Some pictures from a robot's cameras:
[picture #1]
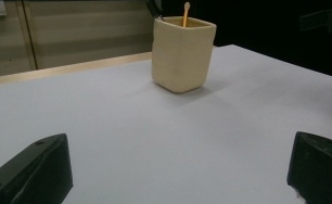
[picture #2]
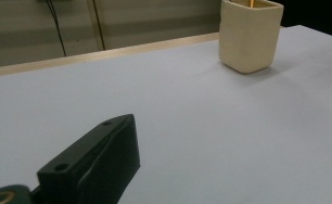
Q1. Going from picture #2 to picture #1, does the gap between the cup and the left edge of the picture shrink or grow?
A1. shrink

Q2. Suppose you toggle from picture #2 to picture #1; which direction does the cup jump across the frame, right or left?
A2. left

